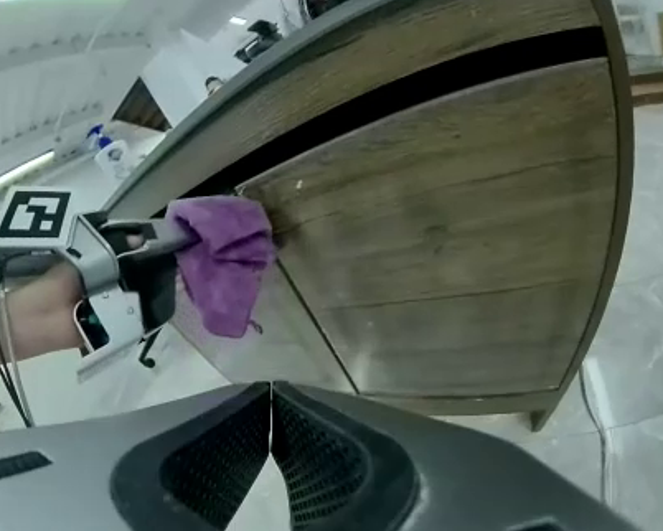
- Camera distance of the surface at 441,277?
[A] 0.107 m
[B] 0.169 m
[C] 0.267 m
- C
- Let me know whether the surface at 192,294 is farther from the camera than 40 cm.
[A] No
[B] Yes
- A
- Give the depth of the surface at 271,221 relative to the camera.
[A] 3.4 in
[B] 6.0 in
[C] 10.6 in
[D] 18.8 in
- C
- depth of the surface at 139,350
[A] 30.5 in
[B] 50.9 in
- B
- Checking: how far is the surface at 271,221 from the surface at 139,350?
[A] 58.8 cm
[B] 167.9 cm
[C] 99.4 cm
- B
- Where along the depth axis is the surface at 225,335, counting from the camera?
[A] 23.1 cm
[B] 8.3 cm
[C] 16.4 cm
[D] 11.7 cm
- A
